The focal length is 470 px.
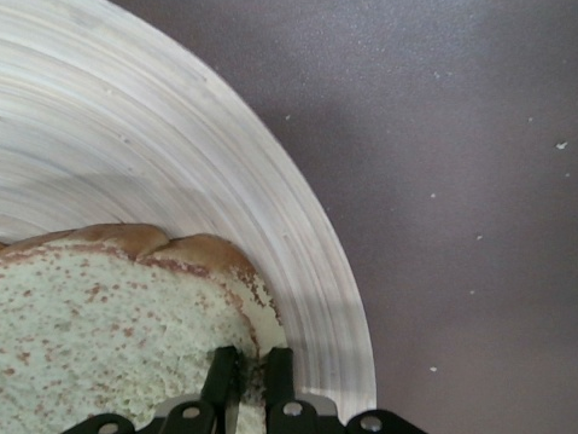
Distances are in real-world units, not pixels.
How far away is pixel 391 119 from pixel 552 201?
0.249 feet

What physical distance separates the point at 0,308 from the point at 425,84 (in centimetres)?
17.1

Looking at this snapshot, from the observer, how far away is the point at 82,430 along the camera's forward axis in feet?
0.359

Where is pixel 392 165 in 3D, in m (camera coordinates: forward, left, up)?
(0.184, -0.041, 0.021)

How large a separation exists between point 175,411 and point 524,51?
6.75 inches

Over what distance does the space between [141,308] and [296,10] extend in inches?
4.63

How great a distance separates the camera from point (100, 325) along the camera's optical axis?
158 mm

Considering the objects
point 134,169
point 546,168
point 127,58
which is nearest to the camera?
point 127,58

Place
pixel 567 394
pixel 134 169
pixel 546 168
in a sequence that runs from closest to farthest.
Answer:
pixel 134 169 < pixel 546 168 < pixel 567 394

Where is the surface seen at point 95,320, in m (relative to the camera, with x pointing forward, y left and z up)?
(0.157, 0.065, -0.035)

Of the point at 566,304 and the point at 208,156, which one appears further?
the point at 566,304

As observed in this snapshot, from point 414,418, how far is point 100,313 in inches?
5.84

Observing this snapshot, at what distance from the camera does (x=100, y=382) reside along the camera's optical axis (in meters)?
0.164

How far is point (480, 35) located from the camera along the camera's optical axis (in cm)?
17.2

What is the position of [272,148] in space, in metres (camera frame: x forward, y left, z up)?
(0.136, 0.005, 0.020)

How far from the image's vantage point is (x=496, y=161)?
186mm

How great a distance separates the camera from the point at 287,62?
0.566 ft

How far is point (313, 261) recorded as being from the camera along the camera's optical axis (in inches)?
5.88

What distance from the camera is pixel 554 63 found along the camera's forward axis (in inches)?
6.94

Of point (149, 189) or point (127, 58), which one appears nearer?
point (127, 58)

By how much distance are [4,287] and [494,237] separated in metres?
0.185

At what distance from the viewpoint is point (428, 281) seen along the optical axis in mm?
199

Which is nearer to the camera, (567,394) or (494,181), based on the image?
(494,181)
